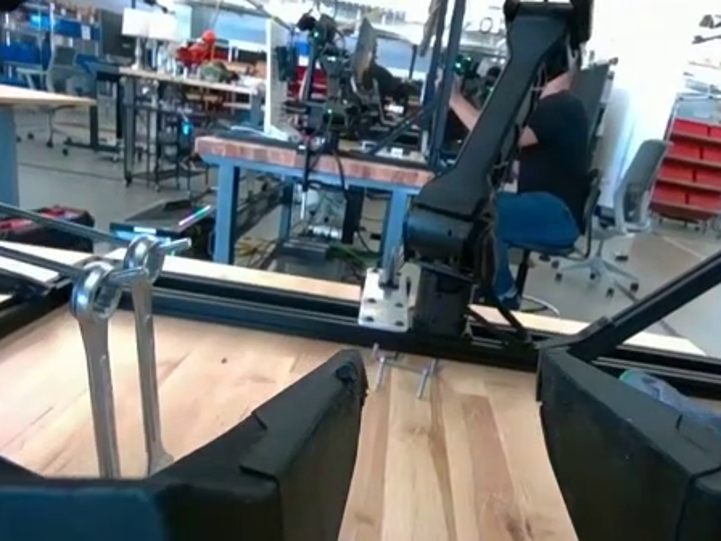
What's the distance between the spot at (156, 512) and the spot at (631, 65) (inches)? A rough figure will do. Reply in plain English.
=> A straight line from the spot at (156, 512) to the spot at (631, 65) would be 196 inches long.
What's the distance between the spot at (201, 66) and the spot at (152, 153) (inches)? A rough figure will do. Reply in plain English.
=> A straight line from the spot at (201, 66) to the spot at (152, 153) would be 35 inches long.
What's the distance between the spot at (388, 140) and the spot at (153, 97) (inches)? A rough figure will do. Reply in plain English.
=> A straight line from the spot at (388, 140) to the spot at (153, 97) would be 134 inches long.
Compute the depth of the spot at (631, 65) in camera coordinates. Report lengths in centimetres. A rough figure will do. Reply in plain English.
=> The distance from the camera to the spot at (631, 65) is 412 centimetres.
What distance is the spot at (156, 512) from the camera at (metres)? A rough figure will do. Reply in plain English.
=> The depth of the spot at (156, 512) is 0.04 metres.
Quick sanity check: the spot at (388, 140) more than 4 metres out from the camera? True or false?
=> false
